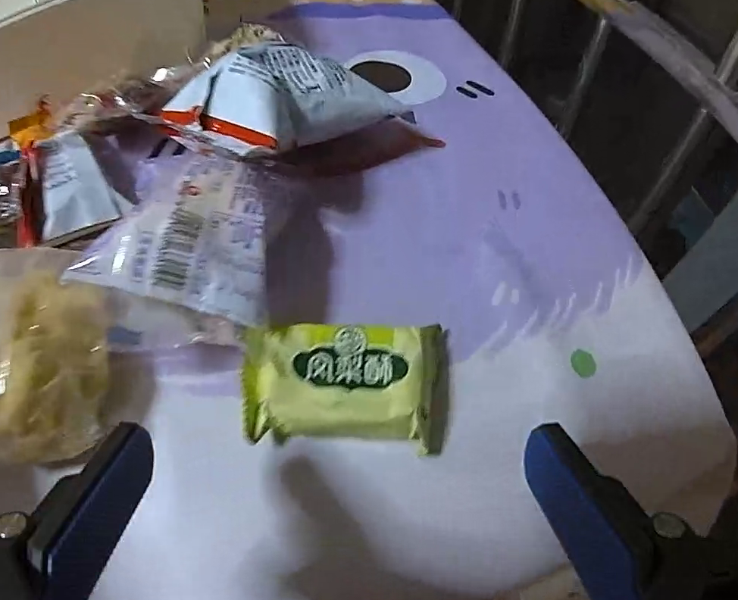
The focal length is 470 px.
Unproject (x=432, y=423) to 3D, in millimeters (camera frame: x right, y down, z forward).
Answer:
(24, 46, 168)

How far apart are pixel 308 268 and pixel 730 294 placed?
0.307m

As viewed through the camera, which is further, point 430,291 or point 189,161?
point 430,291

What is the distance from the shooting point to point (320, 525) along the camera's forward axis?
0.147 meters

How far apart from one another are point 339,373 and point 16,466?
0.469ft

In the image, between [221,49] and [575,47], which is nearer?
[221,49]

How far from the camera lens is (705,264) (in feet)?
0.962

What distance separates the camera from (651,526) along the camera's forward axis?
0.069 m

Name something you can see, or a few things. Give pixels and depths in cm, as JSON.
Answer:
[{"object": "green pastry packet", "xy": [345, 382], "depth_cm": 15.4}, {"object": "white bin", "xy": [33, 37], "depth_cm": 18.7}]

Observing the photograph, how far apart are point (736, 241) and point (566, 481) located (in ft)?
0.944

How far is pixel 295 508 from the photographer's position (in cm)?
14.9

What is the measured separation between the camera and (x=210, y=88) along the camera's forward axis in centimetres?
18.4

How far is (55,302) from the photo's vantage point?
0.483ft

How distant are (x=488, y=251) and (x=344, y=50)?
0.190 metres

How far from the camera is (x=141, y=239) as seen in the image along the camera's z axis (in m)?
0.148

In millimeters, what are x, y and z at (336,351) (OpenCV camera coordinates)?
(-11, 18, 159)

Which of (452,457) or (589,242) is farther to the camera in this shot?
(589,242)

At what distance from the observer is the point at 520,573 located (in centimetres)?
14.0
